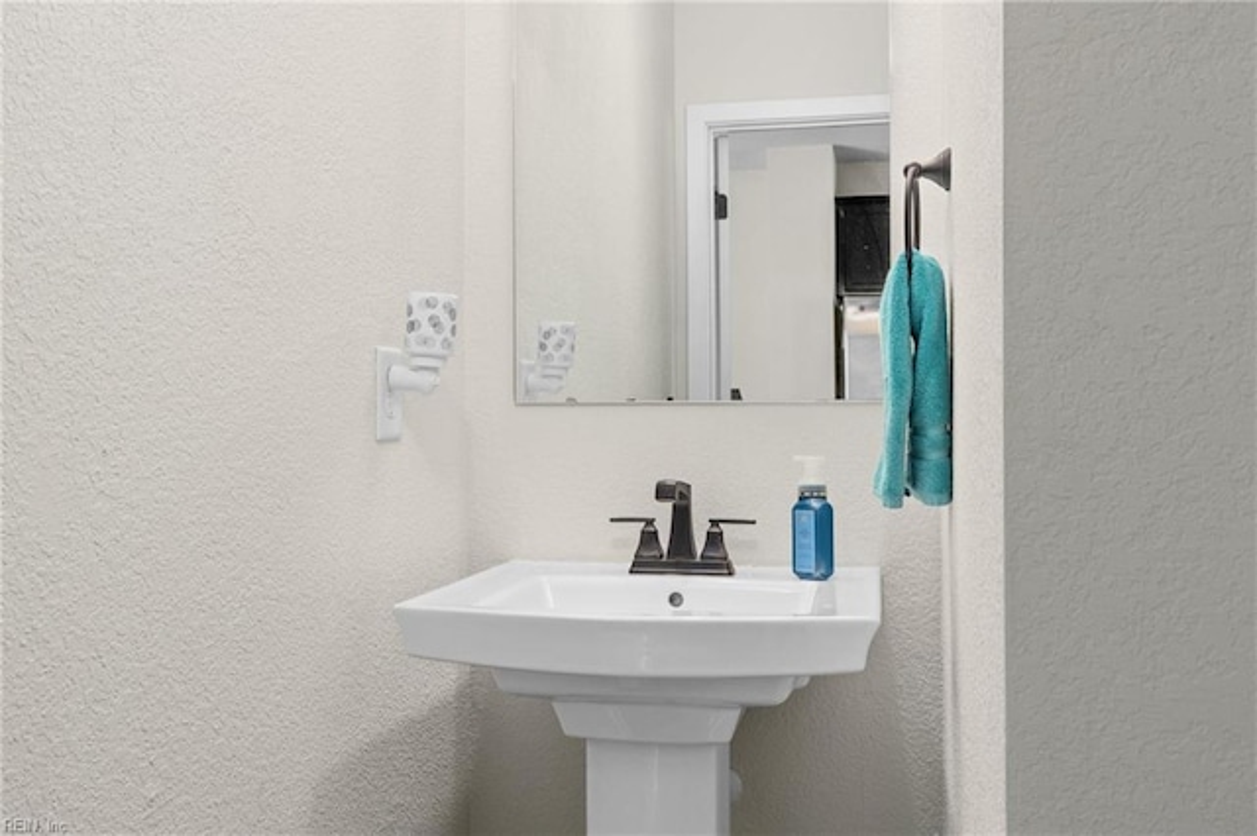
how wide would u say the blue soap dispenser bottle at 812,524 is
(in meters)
~0.06 m
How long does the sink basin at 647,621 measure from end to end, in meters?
~0.62 m
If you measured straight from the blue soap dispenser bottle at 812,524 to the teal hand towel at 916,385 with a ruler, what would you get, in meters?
~0.48 m
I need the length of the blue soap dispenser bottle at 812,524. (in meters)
~0.18 m
